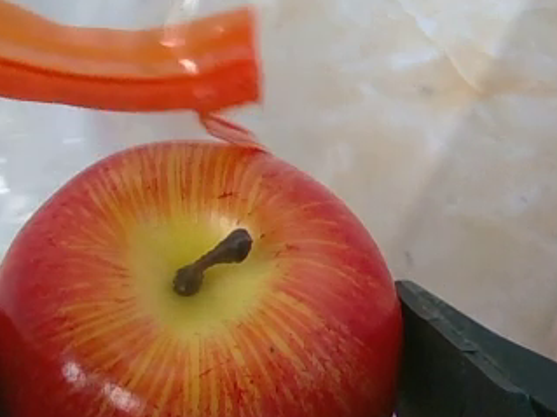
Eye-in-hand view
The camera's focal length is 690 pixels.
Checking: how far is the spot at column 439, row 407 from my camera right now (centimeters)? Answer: about 11.8 centimeters
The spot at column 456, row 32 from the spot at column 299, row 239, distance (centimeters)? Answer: about 24.9 centimeters
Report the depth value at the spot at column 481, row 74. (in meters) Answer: about 0.326 meters
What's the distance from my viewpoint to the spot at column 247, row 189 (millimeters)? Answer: about 125 millimeters
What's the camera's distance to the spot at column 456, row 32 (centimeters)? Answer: about 33.5 centimeters
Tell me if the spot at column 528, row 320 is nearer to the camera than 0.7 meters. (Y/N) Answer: Y
